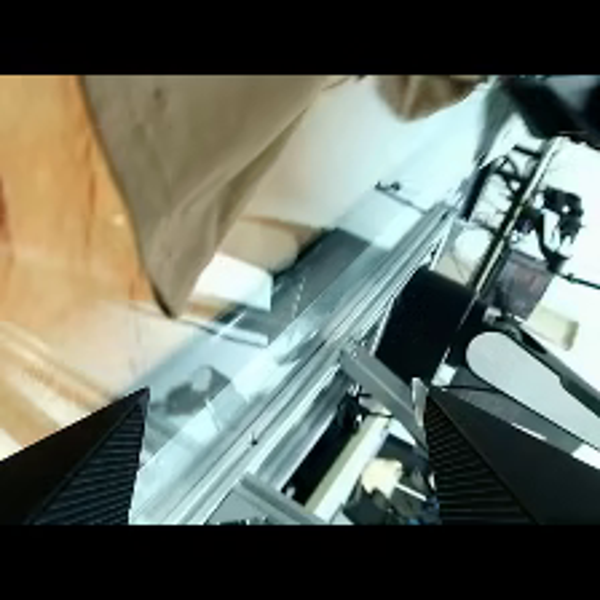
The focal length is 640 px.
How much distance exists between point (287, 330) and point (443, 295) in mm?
285

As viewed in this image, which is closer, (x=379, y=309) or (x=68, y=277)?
(x=68, y=277)

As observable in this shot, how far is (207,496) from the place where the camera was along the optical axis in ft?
1.365

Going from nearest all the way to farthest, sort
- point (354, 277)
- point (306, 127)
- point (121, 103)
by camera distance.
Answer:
1. point (121, 103)
2. point (306, 127)
3. point (354, 277)

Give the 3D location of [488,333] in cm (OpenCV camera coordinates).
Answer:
(20.8, 2.3, 64.0)

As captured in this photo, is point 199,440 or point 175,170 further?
point 199,440

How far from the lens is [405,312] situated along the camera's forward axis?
2.229 ft

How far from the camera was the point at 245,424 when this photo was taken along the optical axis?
46.0 cm

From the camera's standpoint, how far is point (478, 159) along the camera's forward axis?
87.9 cm

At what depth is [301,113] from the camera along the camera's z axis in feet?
1.063

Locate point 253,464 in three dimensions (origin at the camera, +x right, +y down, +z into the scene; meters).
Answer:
(-0.018, 0.109, 0.454)

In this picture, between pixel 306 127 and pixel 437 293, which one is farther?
pixel 437 293

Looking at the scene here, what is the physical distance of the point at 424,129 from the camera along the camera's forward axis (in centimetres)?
57.3

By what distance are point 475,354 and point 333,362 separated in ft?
0.602

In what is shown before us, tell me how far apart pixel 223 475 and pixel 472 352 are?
1.078 feet

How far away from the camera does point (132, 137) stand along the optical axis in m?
0.222

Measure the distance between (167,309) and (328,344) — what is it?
0.280 m

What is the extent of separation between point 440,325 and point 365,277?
12.4 cm

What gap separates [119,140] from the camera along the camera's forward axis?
0.714 ft

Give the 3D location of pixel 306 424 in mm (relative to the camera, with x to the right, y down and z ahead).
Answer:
(27, 115, 643)

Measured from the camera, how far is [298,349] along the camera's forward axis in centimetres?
49.6

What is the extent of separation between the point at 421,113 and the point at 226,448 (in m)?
0.312

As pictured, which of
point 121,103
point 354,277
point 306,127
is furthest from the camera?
point 354,277
